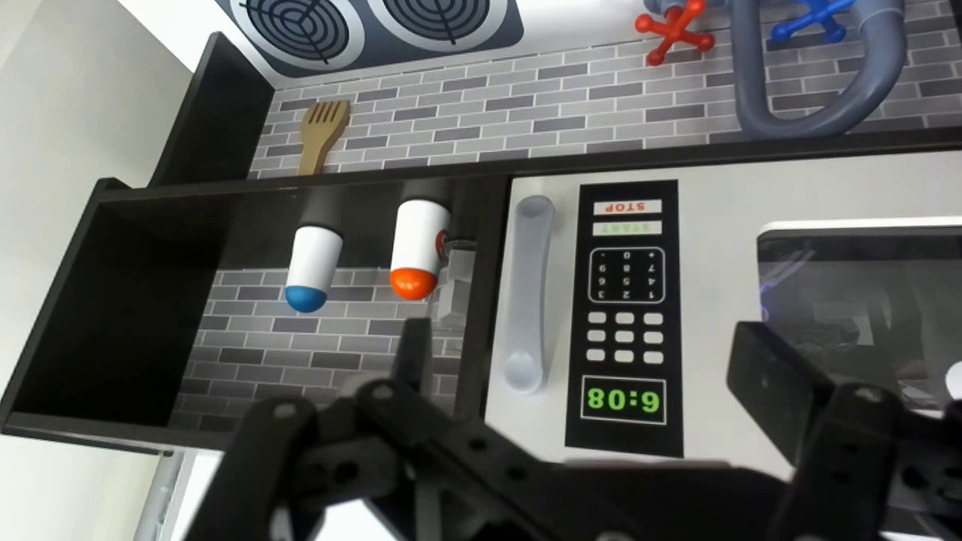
Based on the photo, is the blue-capped bottle seen at (314, 259) narrow enough to grip with fingers that open to 2 cm? Answer yes or no. no
Is the blue-capped bottle seen at (314, 259) sitting left or right of the cabinet door seen at (718, 264) in the photo? left
The spot occupied by the cabinet door seen at (718, 264) is where the dark divider seen at (489, 300) needs to end up; what move in the camera's left/right, up/down and forward/back directions gets it there? right 10.3 cm, up 1.8 cm, back 2.4 cm
On the image's horizontal axis, does the cabinet door seen at (718, 264) fall left or right of the orange-capped bottle seen at (417, 237)? right
